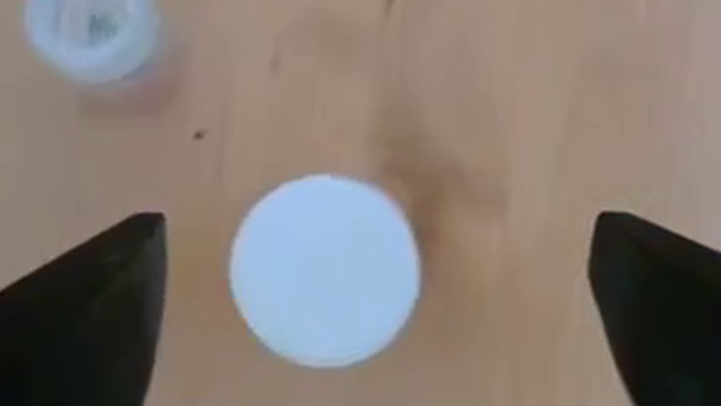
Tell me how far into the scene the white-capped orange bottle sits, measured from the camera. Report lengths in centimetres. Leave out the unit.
18.7

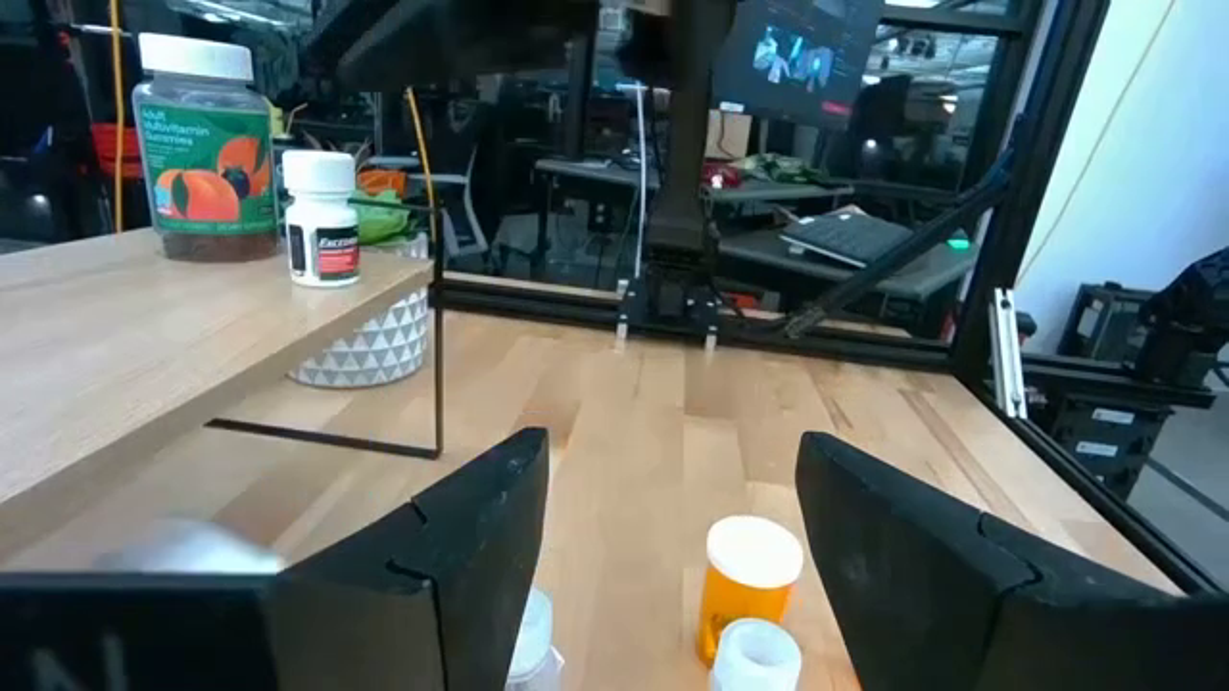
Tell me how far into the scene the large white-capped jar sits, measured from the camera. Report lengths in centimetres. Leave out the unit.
32.6

